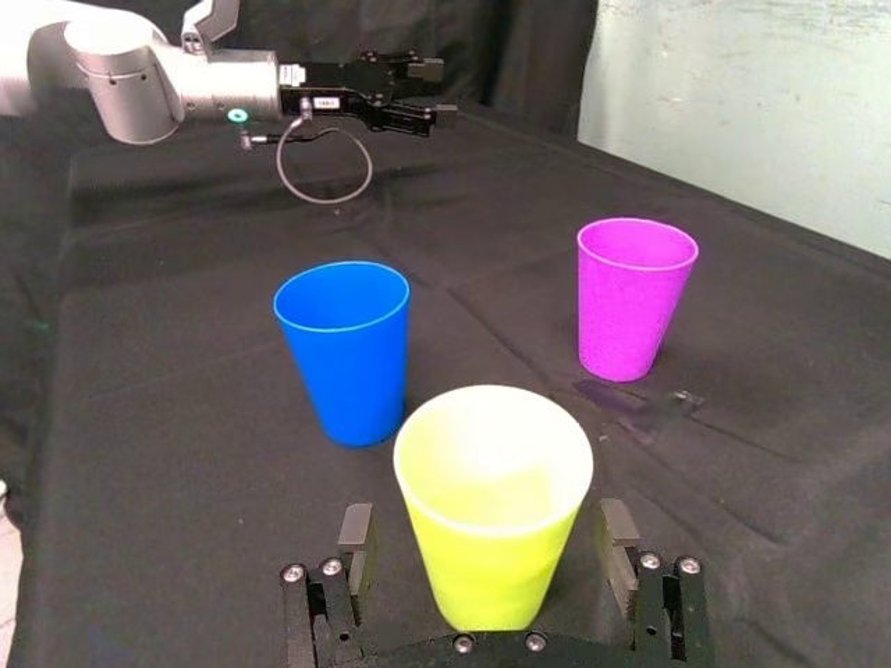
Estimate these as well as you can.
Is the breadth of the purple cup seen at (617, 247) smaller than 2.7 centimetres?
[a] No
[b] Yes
[a] No
